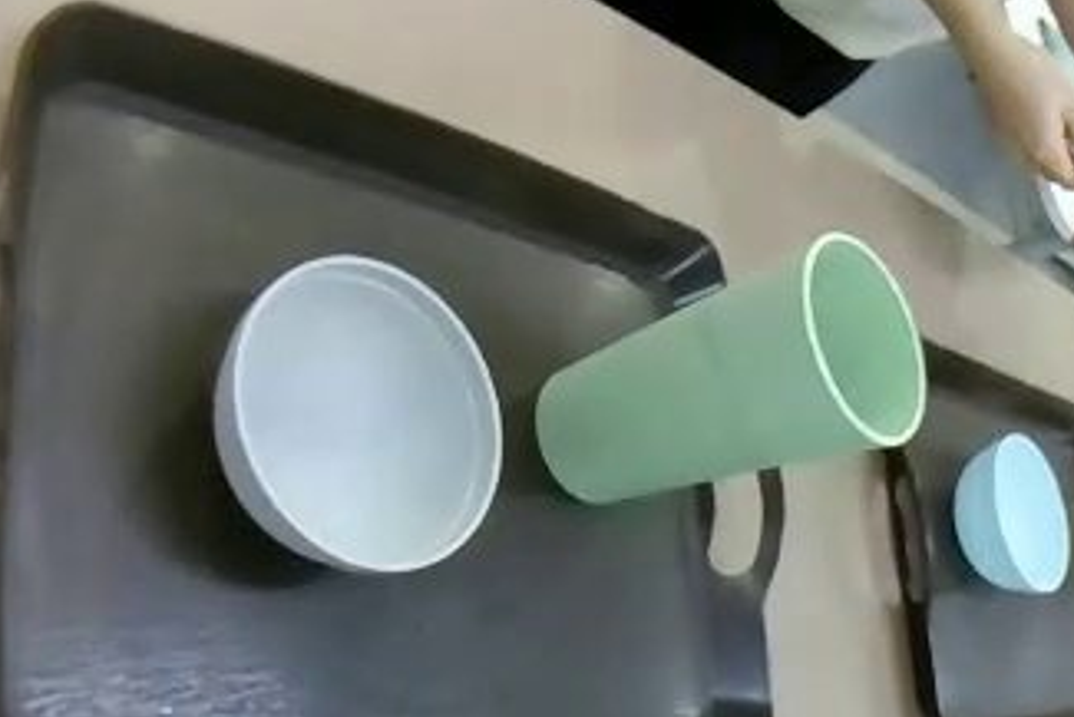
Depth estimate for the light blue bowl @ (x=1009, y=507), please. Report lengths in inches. It's 33.9 inches away.
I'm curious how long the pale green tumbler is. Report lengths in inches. I'd put the pale green tumbler at 7.2 inches.
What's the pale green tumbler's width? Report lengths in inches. roughly 3.0 inches
